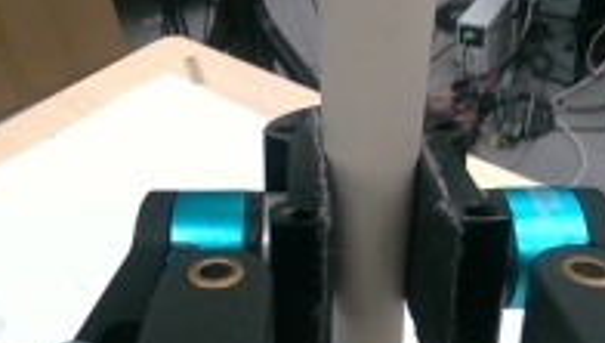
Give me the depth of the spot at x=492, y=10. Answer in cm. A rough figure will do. Approx. 170 centimeters.
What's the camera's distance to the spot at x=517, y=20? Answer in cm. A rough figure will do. Approx. 170 centimeters.
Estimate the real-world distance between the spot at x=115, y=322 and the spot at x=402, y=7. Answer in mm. Approx. 48 millimeters.
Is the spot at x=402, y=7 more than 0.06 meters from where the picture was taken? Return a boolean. True
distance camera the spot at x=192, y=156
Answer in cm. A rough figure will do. Approx. 56 centimeters.
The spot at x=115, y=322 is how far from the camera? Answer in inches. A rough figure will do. Approx. 3 inches.
